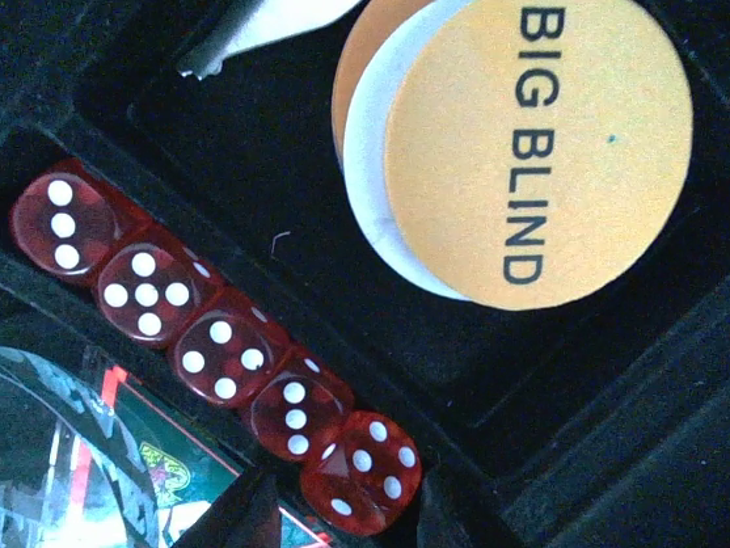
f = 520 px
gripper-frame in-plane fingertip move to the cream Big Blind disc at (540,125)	right 3 cm; up 6 cm
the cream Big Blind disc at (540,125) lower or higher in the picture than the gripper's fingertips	higher
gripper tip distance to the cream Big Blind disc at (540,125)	7 cm
